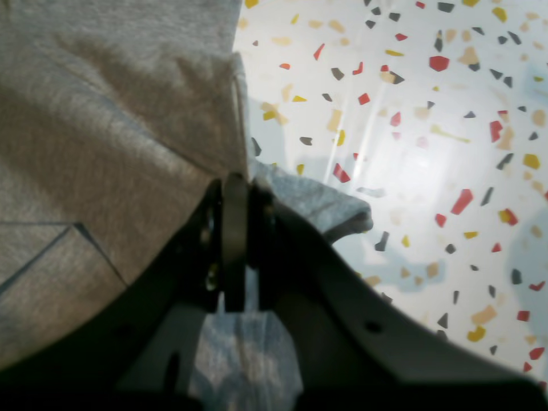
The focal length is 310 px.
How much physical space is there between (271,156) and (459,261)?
0.15m

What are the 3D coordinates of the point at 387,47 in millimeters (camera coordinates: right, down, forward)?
(86, -120, 246)

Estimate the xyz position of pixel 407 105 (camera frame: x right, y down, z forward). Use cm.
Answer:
(9.8, -7.4, 24.1)

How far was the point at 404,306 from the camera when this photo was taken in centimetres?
22.1

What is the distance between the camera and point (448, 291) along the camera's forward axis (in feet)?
0.74

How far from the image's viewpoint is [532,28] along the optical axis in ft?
0.86

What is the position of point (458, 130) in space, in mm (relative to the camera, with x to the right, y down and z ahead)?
(135, -55, 243)

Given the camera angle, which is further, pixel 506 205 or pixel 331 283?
pixel 506 205

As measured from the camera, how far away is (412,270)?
22.5 centimetres

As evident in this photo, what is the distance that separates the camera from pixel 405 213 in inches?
9.05

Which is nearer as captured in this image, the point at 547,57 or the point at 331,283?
the point at 331,283

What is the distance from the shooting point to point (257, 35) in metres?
0.23

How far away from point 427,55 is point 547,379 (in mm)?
242

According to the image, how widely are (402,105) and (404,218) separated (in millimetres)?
84

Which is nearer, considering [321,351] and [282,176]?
[321,351]

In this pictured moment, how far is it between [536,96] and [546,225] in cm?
9.8

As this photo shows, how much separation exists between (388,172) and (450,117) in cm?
6.5

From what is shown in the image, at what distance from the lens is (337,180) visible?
226 millimetres

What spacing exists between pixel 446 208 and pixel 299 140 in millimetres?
115

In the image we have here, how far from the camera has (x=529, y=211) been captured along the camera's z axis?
0.24m

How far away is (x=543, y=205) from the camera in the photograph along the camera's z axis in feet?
0.80
